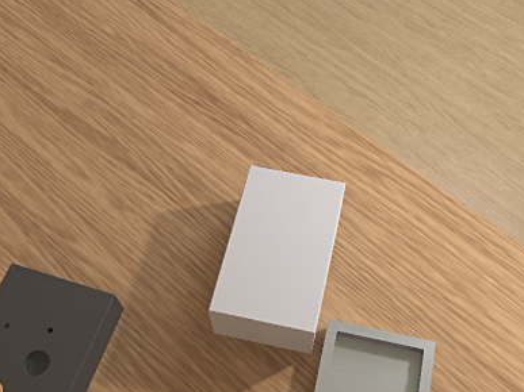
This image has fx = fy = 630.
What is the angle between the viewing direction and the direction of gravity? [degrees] 31
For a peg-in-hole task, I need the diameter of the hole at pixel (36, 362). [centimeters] 2.2
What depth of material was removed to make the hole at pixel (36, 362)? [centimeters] 0.7
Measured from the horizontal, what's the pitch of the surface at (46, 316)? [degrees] 0
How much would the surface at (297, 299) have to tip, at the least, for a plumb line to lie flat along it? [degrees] 90
